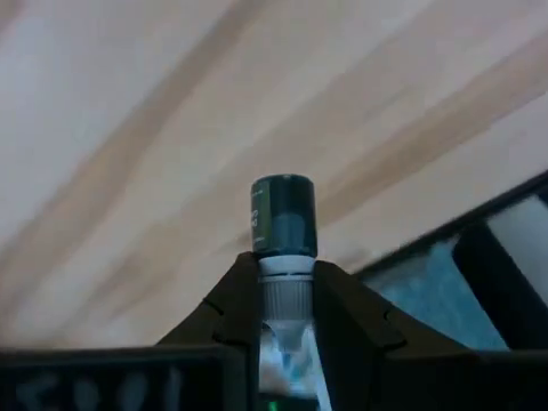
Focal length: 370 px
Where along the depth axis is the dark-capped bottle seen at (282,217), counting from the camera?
10.0 centimetres
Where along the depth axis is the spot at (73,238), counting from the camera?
18.3 centimetres
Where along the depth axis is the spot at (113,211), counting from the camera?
17.4 centimetres
